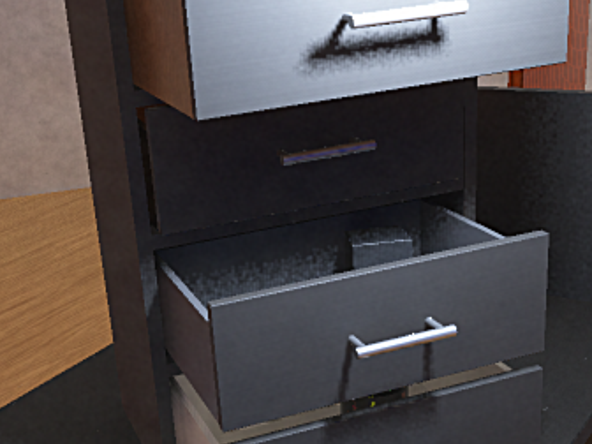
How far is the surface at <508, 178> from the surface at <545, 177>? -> About 5.9 centimetres
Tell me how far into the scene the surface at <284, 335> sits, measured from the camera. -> About 88.6 centimetres
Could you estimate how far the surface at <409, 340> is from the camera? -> About 90.0 centimetres
